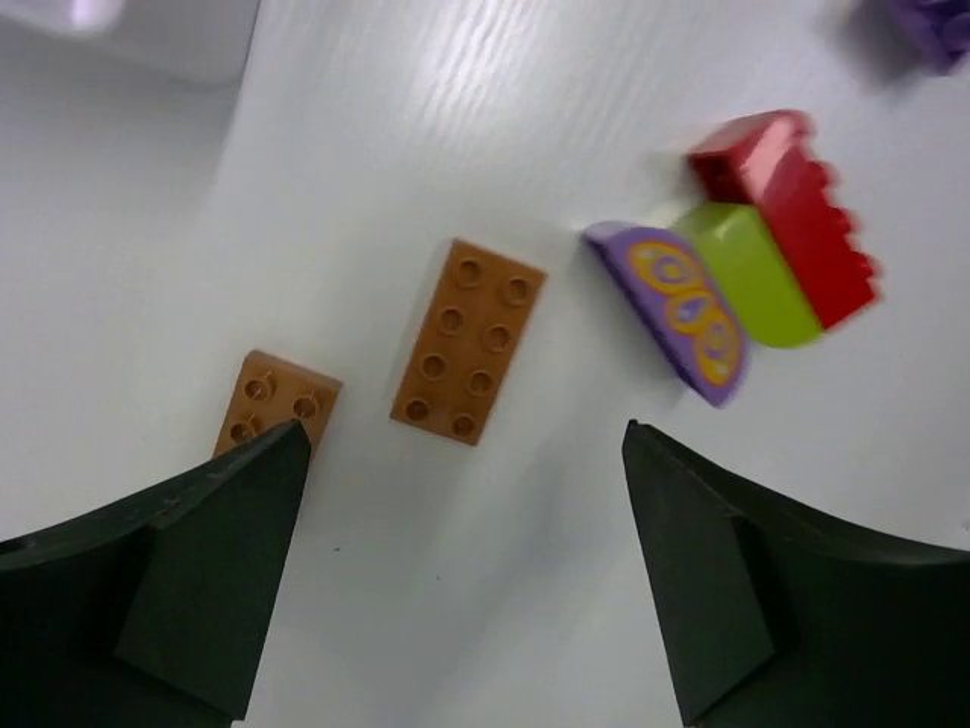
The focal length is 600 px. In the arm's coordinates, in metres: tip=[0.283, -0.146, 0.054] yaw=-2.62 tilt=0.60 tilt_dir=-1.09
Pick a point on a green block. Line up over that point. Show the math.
Green block: pixel (729, 235)
Where the gripper would land: (465, 384)
Gap right in the picture ≈ 0.075 m
Gap up in the picture ≈ 0.048 m
Picture right, in the arm's axes = (cos(yaw), sin(yaw)) = (cos(-2.62), sin(-2.62)) = (-0.867, -0.498)
Picture up, in the arm's axes = (-sin(yaw), cos(yaw)) = (0.498, -0.867)
Move = gap right × picture right + gap up × picture up = 0.075 × (-0.867, -0.498) + 0.048 × (0.498, -0.867) = (-0.041, -0.079) m
Target = tip + move = (0.283, -0.146) + (-0.041, -0.079) = (0.242, -0.225) m
Length of the move = √((-0.041)² + (-0.079)²) = 0.089 m
Lined up before the move (within 0.02 m)? 0.089 ≥ 0.02, so no
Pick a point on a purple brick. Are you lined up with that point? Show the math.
Purple brick: pixel (664, 281)
Where the gripper would land: (465, 384)
Gap right in the picture ≈ 0.056 m
Gap up in the picture ≈ 0.036 m
Picture right, in the arm's axes = (cos(yaw), sin(yaw)) = (cos(-2.62), sin(-2.62)) = (-0.867, -0.498)
Picture up, in the arm's axes = (-sin(yaw), cos(yaw)) = (0.498, -0.867)
Move = gap right × picture right + gap up × picture up = 0.056 × (-0.867, -0.498) + 0.036 × (0.498, -0.867) = (-0.031, -0.059) m
Target = tip + move = (0.283, -0.146) + (-0.031, -0.059) = (0.252, -0.205) m
Length of the move = √((-0.031)² + (-0.059)²) = 0.067 m
Lined up (within 0.02 m)? 0.067 ≥ 0.02, so no
